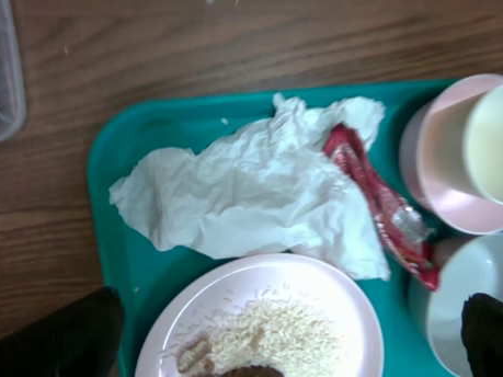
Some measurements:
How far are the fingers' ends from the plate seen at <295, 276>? 181 mm
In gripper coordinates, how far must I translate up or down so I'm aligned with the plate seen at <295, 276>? down: 113 mm
